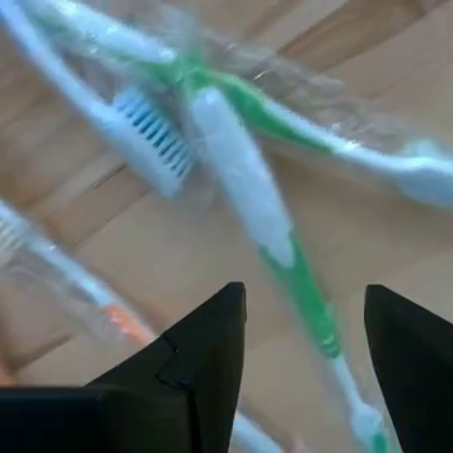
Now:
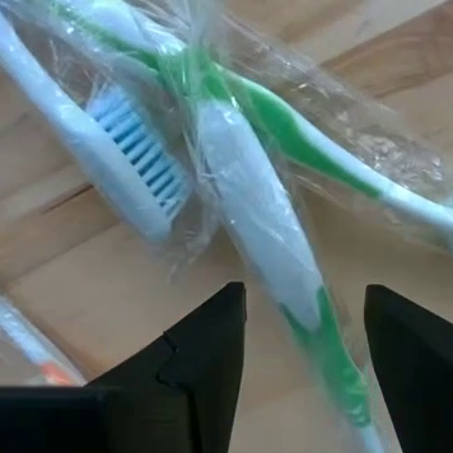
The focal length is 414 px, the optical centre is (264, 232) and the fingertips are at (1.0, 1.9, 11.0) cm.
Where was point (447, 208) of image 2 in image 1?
[393, 157]
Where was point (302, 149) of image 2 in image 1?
[268, 123]
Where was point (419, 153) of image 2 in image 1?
[365, 113]
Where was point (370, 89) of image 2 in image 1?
[323, 62]
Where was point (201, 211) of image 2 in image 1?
[203, 174]
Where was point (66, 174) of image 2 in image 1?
[107, 156]
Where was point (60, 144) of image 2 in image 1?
[96, 132]
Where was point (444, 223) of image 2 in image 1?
[389, 170]
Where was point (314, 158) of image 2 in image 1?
[279, 129]
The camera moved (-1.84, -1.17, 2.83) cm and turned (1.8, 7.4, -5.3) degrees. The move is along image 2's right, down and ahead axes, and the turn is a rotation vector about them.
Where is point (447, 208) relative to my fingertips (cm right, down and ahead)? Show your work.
Same point in image 1: (393, 157)
Lens distortion: small
Corrected for the turn = (393, 157) rotated by (-1.8, -7.4, 5.3) degrees = (341, 182)
Parallax in x = 341 - 447 = -106 px
Pixels from centre = 341 - 264 = 77 px
Depth = (focal length * move right - pixels from centre * move ahead) / parallax = (414 * (-1.84) - 77 * 2.83) / (-106) = (-761.76 - 217.91) / (-106) = -979.67 / (-106) = 9.2 cm
Right of the camera = (x - centre x) * depth / focal length = (447 - 264) * 9.2 / 414 = 4.1 cm
Down from the camera = (y - centre y) * depth / focal length = (208 - 232) * 9.2 / 414 = -0.5 cm
From the fingertips = (right, down, depth) - fingertips = (4.1, -0.5, 9.2) - (1.0, 1.9, 11.0) = (3.1, -2.4, -1.8) cm
Between the fingers? no
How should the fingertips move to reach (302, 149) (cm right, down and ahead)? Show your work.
Same point in image 1: (268, 123)
Lens distortion: small
Corrected for the turn = (268, 123) rotated by (-1.8, -7.4, 5.3) degrees = (224, 135)
Parallax in x = 224 - 302 = -78 px
Pixels from centre = 224 - 264 = -40 px
Depth = (focal length * move right - pixels from centre * move ahead) / parallax = (414 * (-1.84) - (-40) * 2.83) / (-78) = (-761.76 - (-113.2)) / (-78) = -648.56 / (-78) = 8.3 cm
Right of the camera = (x - centre x) * depth / focal length = (302 - 264) * 8.3 / 414 = 0.8 cm
Down from the camera = (y - centre y) * depth / focal length = (149 - 232) * 8.3 / 414 = -1.7 cm
From the fingertips = (right, down, depth) - fingertips = (0.8, -1.7, 8.3) - (1.0, 1.9, 11.0) = (-0.2, -3.6, -2.7) cm
Between the fingers? no
